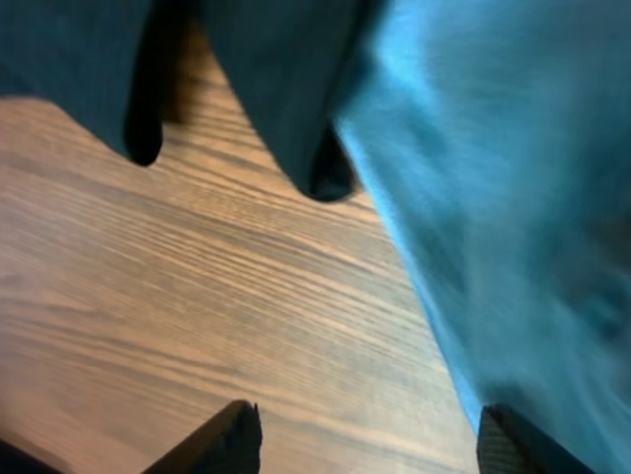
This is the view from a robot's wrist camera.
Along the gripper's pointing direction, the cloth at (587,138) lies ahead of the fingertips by 78 mm.
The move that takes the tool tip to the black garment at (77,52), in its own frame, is 134 mm left, 68 mm up and 157 mm forward.
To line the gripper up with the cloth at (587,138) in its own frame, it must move 44 mm up.
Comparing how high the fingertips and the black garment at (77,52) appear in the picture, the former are lower.
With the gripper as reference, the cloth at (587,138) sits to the right.
